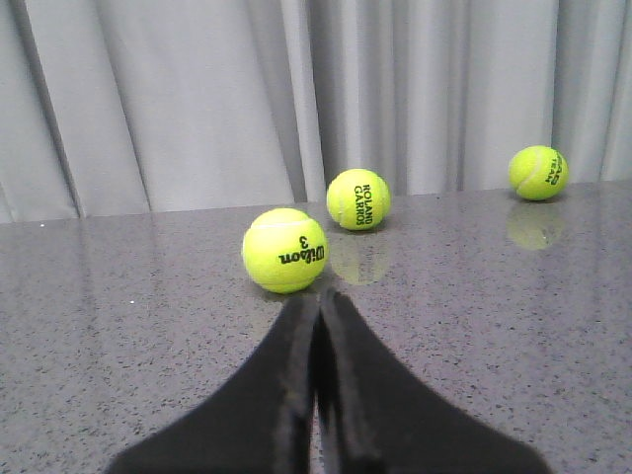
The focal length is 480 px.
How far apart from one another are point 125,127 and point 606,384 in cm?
58.4

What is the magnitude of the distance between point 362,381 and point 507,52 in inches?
24.69

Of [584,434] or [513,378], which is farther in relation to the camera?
[513,378]

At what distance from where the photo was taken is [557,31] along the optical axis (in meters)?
0.612

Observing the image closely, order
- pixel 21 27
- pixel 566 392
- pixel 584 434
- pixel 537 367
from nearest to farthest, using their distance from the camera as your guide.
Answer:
pixel 584 434, pixel 566 392, pixel 537 367, pixel 21 27

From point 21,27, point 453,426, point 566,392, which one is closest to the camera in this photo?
point 453,426

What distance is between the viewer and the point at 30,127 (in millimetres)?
623

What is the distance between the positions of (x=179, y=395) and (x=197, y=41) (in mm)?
458

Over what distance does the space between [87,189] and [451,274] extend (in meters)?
0.493

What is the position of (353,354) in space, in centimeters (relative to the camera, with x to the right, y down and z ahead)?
(0.7, 2.5, 8.8)

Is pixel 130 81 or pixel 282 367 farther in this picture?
pixel 130 81

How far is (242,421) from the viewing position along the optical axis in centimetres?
6.6

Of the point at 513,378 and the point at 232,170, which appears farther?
the point at 232,170

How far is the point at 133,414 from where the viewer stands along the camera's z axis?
26.4 centimetres

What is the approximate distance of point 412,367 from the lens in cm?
28.5

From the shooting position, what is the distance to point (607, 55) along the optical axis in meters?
0.612

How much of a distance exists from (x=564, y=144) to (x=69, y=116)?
65.1 cm

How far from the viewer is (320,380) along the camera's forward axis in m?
0.103

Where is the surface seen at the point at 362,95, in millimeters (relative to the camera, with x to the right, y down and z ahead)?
(60, -155, 629)

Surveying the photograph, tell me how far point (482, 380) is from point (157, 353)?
0.204 metres

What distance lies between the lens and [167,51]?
60.5cm

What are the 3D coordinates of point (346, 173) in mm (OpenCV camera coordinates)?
(32, -45, 525)

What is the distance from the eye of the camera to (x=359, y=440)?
0.063 meters
